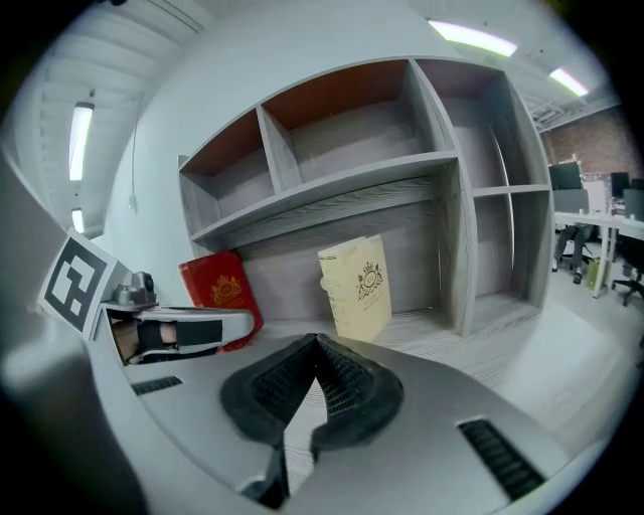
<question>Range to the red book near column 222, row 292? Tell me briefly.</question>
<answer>I'd say 36 cm.</answer>
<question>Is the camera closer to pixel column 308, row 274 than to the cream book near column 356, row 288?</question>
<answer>no</answer>
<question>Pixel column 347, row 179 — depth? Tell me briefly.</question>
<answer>Close to 22 cm.</answer>
